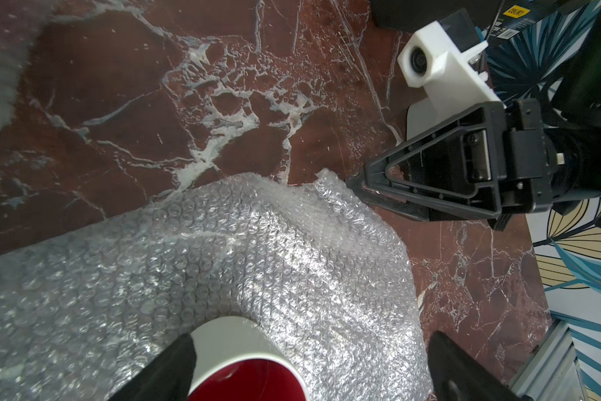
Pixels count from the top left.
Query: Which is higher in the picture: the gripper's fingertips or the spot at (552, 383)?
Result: the gripper's fingertips
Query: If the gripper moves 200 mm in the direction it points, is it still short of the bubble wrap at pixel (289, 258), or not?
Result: no
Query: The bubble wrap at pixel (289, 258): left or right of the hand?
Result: left
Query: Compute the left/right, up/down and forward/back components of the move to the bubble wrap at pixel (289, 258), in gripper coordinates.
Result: left 21 mm; down 58 mm; forward 125 mm
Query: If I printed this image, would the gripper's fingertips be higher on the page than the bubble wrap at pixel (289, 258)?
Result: no
